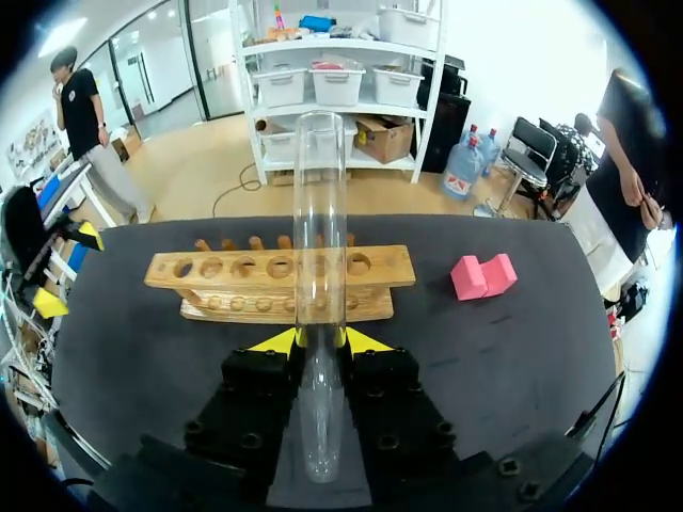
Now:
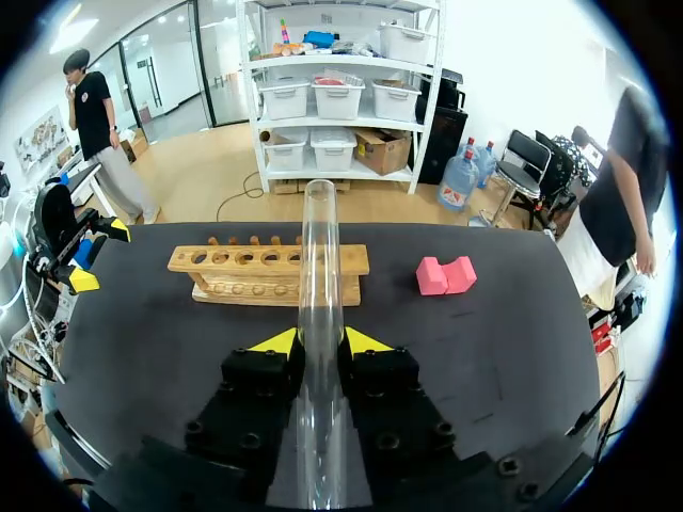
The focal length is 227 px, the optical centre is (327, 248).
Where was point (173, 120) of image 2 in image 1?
[166, 115]
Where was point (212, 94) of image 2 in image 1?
[205, 87]
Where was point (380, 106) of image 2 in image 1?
[381, 91]
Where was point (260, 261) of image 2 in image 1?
[265, 272]
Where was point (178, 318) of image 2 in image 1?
[168, 340]
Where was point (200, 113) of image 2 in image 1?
[193, 107]
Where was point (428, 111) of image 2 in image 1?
[431, 97]
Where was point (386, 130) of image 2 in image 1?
[388, 117]
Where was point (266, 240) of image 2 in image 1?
[271, 242]
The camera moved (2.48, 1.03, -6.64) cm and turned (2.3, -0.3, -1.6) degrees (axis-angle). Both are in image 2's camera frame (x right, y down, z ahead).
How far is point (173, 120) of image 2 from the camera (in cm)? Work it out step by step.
Match in image 1: (166, 115)
Lens distortion: too large to triangulate
Depth ≈ 314.5 cm
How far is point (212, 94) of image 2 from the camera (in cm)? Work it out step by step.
Match in image 1: (205, 87)
Lens distortion: too large to triangulate
Depth ≈ 245.4 cm
